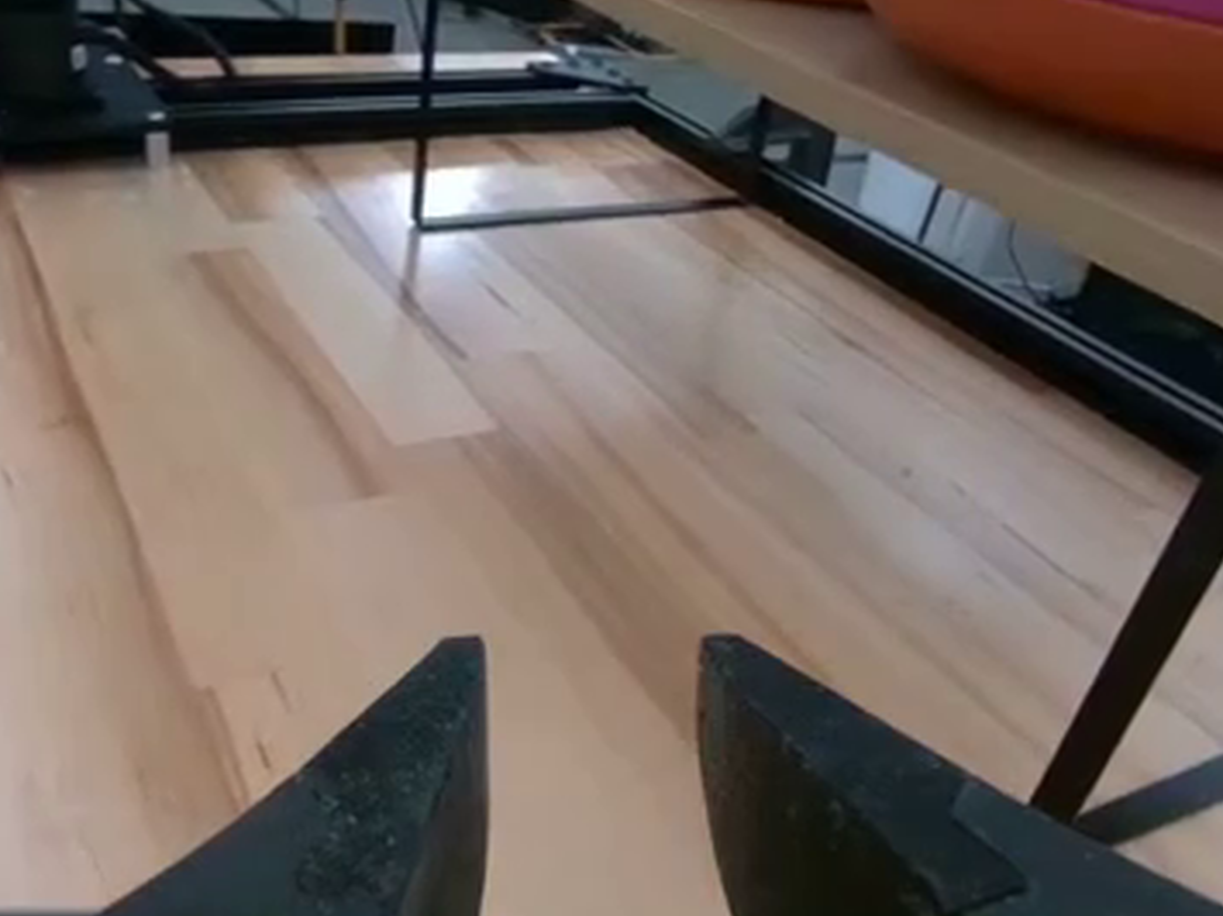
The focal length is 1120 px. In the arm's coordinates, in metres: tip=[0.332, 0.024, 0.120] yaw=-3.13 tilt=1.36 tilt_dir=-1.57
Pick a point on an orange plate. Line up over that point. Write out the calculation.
Orange plate: at (1128, 70)
Spot straight below the gripper: below the picture
Error right in the picture ≈ 0.122 m
Error up in the picture ≈ 0.170 m
Picture right, in the arm's axes = (cos(yaw), sin(yaw)) = (cos(-3.13), sin(-3.13)) = (-1.000, -0.012)
Picture up, in the arm's axes = (-sin(yaw), cos(yaw)) = (0.012, -1.000)
Move = error right × picture right + error up × picture up = 0.122 × (-1.000, -0.012) + 0.170 × (0.012, -1.000) = (-0.120, -0.171) m
Target = tip + move = (0.332, 0.024) + (-0.120, -0.171) = (0.212, -0.147) m
Length of the move = √((-0.120)² + (-0.171)²) = 0.209 m
Lined up before moving (within 0.02 m)? 0.209 ≥ 0.02, so no
